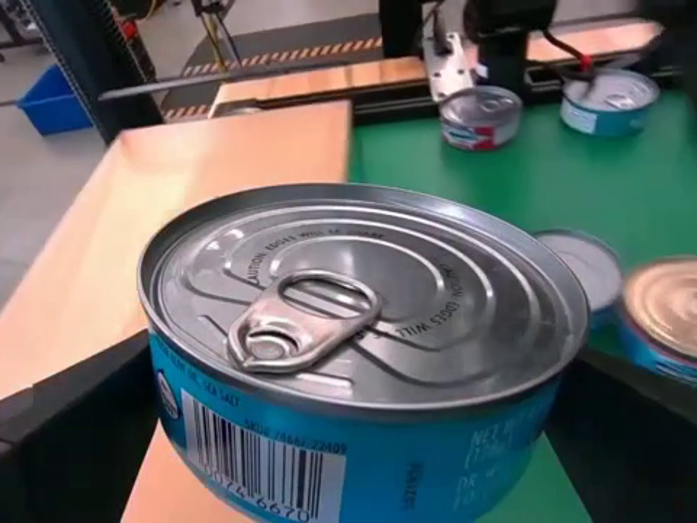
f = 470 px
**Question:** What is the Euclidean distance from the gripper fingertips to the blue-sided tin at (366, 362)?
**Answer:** 3.9 centimetres

